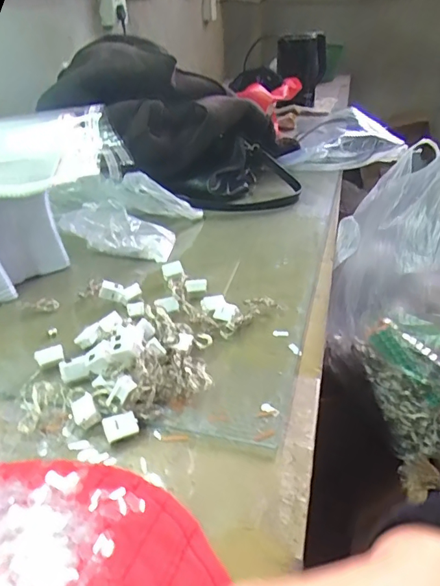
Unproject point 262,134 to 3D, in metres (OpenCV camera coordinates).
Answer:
(0.087, -0.326, 0.959)

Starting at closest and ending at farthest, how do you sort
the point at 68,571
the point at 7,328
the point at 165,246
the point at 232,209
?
the point at 68,571 → the point at 7,328 → the point at 165,246 → the point at 232,209

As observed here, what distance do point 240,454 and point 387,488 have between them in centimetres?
31.5

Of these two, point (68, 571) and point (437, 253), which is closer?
point (68, 571)

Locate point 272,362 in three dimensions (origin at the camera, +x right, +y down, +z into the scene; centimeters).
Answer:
(5.5, 7.2, 48.5)

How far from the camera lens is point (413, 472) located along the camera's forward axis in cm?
54.6

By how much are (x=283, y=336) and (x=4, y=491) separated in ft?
0.999

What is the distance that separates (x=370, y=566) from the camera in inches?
7.60

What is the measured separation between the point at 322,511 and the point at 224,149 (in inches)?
25.81

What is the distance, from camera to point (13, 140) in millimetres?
602

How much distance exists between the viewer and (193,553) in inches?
12.10

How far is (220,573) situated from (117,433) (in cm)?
14.4

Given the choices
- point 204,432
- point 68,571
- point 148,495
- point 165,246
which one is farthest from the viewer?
point 165,246

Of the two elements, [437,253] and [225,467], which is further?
[437,253]

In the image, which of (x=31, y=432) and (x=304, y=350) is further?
(x=304, y=350)

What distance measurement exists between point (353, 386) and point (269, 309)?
0.769 ft

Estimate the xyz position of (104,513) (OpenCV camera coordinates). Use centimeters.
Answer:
(-8.3, 15.8, 33.3)

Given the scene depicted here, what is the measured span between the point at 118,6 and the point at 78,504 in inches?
54.61

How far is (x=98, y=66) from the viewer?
2.645ft

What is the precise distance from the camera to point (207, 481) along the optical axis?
1.181 ft

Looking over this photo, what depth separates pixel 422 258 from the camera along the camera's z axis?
0.542 meters

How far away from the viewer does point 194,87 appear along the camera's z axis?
34.93 inches

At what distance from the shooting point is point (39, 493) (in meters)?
0.348
